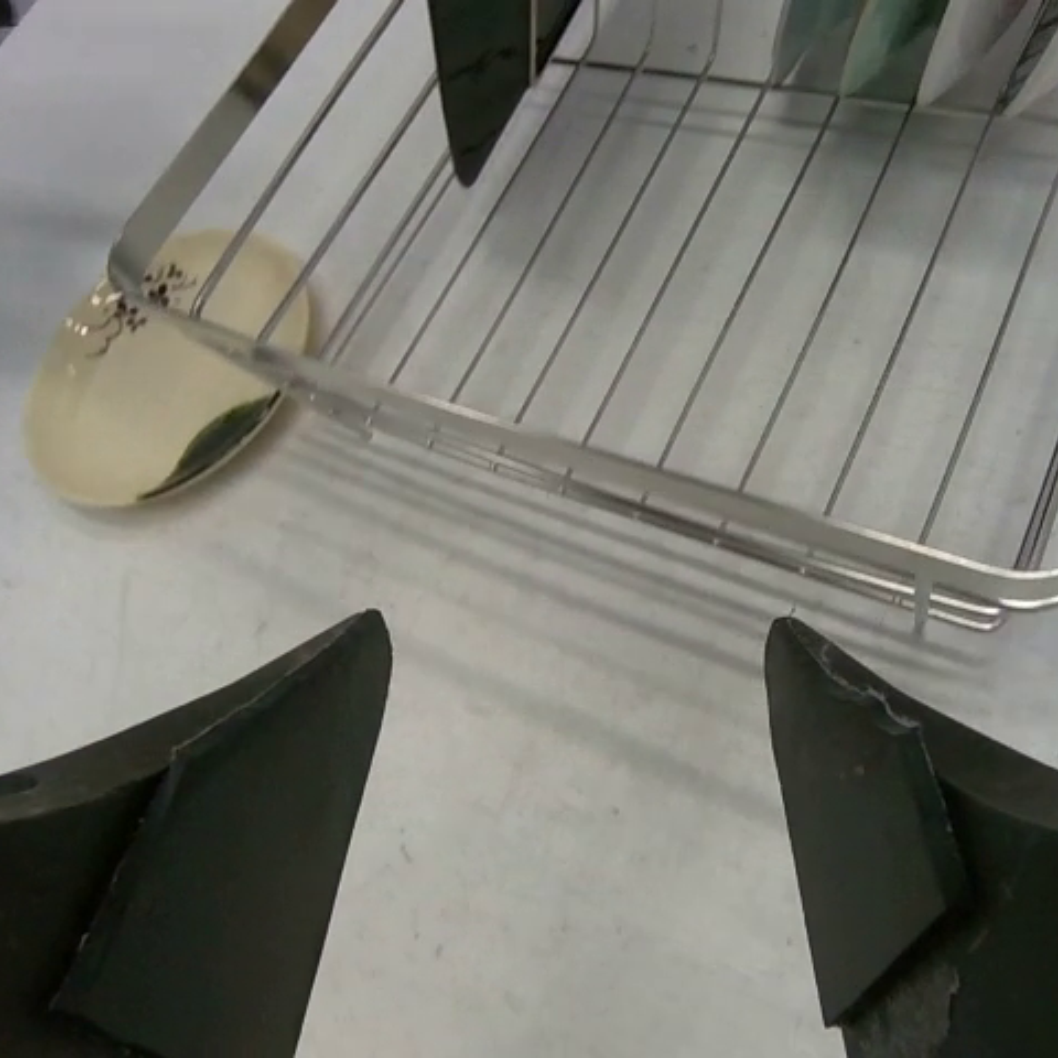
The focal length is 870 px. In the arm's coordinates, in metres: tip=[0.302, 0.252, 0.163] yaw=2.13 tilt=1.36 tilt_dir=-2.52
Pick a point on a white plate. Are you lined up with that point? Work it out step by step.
White plate: at (137, 408)
Spot straight below the gripper: (715, 793)
Gap right in the picture ≈ -0.269 m
Gap up in the picture ≈ 0.187 m
Picture right, in the arm's axes = (cos(yaw), sin(yaw)) = (cos(2.13), sin(2.13)) = (-0.531, 0.848)
Picture up, in the arm's axes = (-sin(yaw), cos(yaw)) = (-0.848, -0.531)
Move = gap right × picture right + gap up × picture up = -0.269 × (-0.531, 0.848) + 0.187 × (-0.848, -0.531) = (-0.016, -0.327) m
Goal = tip + move = (0.302, 0.252) + (-0.016, -0.327) = (0.286, -0.075) m
Length of the move = √((-0.016)² + (-0.327)²) = 0.327 m
Lined up (within 0.02 m)? 0.327 ≥ 0.02, so no
